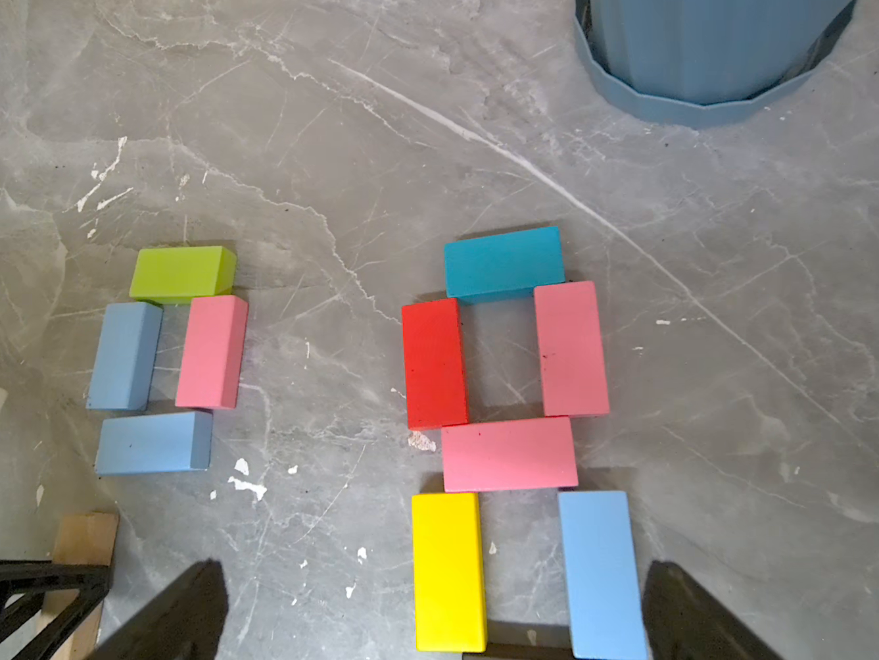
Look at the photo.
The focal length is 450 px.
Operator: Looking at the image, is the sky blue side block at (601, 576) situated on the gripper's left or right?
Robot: The answer is right.
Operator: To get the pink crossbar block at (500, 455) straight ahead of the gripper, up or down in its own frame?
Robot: Go down.
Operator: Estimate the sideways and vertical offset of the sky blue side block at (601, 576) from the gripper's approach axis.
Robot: It's 7.2 cm right and 7.8 cm down.
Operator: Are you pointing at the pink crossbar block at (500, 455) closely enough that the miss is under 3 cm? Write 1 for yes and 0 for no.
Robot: 0
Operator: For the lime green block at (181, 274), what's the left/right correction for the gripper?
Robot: 14.8 cm left.
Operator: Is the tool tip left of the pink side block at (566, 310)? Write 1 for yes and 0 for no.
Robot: 1
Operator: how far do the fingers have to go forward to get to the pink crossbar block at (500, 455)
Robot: I'd say 9.7 cm.
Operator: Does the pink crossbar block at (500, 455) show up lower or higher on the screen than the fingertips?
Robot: In the image, the pink crossbar block at (500, 455) appears higher than the fingertips.
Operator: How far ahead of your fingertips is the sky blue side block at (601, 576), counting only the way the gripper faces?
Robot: 6.1 cm along the approach axis.
